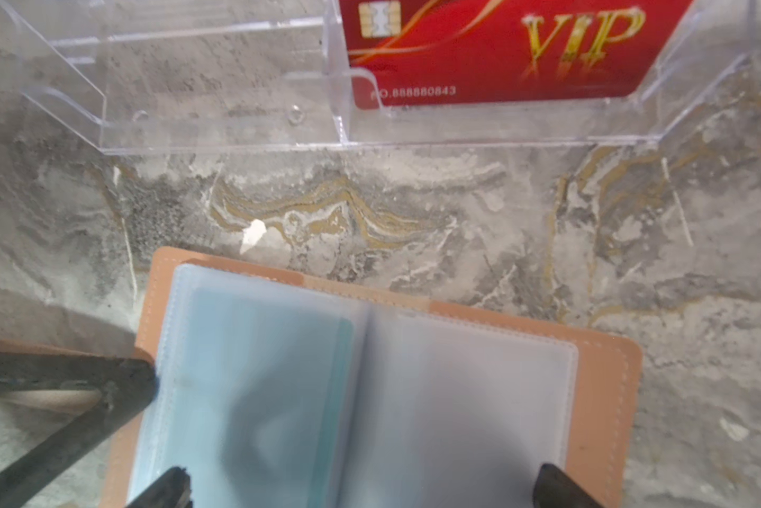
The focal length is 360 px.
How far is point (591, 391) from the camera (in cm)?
10.3
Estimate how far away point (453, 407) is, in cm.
10.4
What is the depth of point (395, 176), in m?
0.121
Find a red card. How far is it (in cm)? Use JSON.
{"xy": [453, 36], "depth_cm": 9.8}
